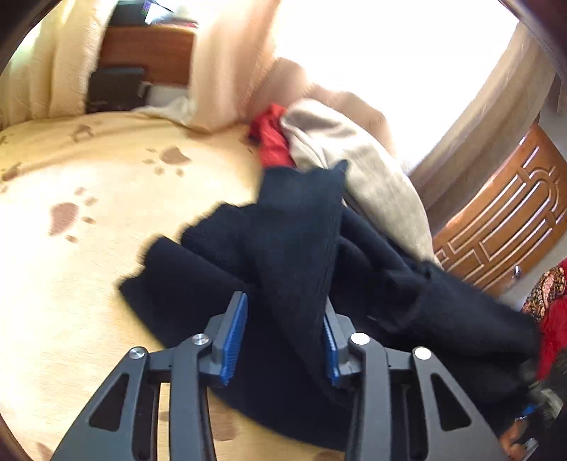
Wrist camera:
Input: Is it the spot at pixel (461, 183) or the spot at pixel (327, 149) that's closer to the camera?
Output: the spot at pixel (327, 149)
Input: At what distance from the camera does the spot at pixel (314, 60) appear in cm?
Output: 29.9 cm or so.
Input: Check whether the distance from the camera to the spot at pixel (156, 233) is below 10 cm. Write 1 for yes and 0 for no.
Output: 0
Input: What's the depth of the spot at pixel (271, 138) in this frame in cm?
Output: Around 28.1 cm.
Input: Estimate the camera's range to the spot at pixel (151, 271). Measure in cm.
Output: The camera is 13.2 cm from the spot at pixel (151, 271).
